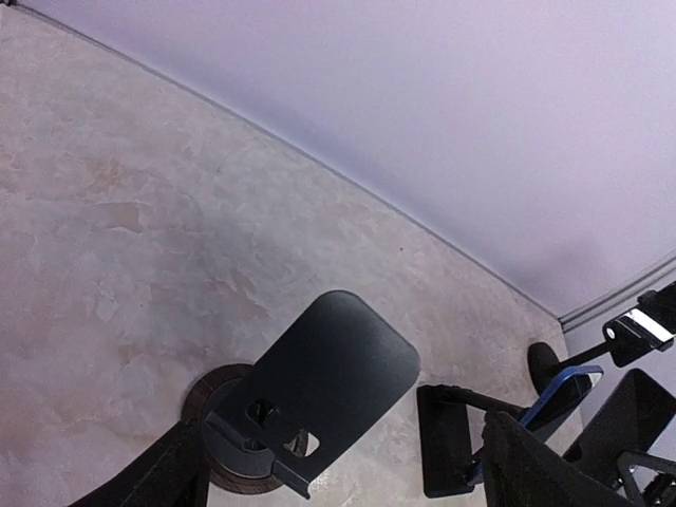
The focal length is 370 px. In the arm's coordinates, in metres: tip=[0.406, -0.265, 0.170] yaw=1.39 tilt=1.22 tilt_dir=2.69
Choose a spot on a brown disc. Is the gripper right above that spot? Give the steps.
Brown disc: pixel (226, 480)
Going straight down, the gripper lands at: (190, 466)
Gap right in the picture ≈ 0.023 m
Gap up in the picture ≈ -0.006 m
Picture right, in the arm's axes = (cos(yaw), sin(yaw)) = (cos(1.39), sin(1.39)) = (0.180, 0.984)
Picture up, in the arm's axes = (-sin(yaw), cos(yaw)) = (-0.984, 0.180)
Move = gap right · picture right + gap up · picture up = 0.023 · (0.180, 0.984) + (-0.006) · (-0.984, 0.180) = (0.010, 0.022) m
New position = tip + move = (0.406, -0.265) + (0.010, 0.022) = (0.416, -0.243) m
Distance to move = √(0.010² + 0.022²) = 0.024 m
Lined up (within 0.02 m)? 0.024 ≥ 0.02, so no
